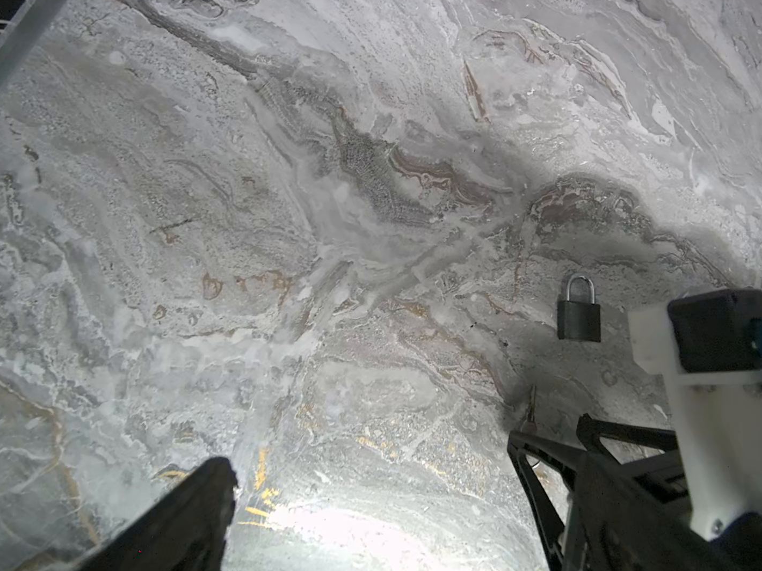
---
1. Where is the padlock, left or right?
right
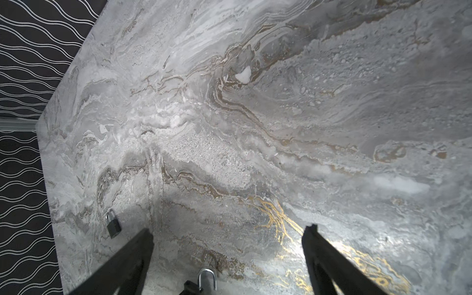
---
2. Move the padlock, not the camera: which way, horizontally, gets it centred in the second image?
right
